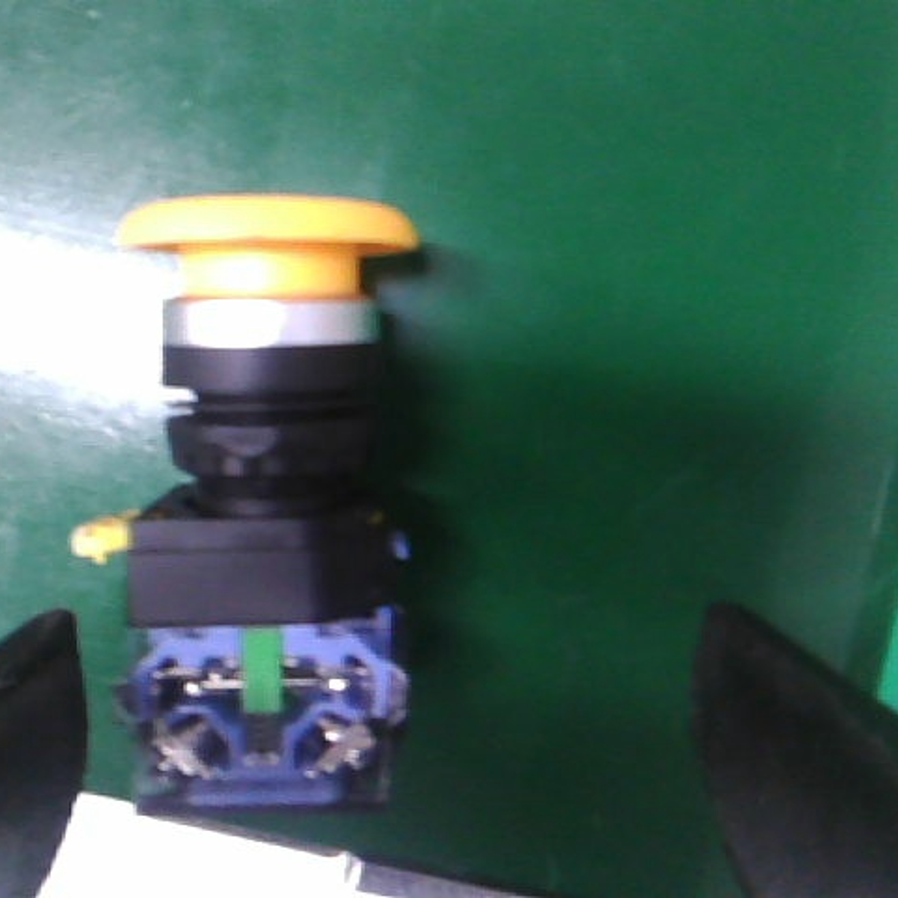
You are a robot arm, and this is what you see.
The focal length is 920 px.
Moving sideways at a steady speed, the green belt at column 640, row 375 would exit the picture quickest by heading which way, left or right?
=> right
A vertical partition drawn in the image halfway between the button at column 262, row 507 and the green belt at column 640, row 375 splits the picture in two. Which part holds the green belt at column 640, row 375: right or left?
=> right
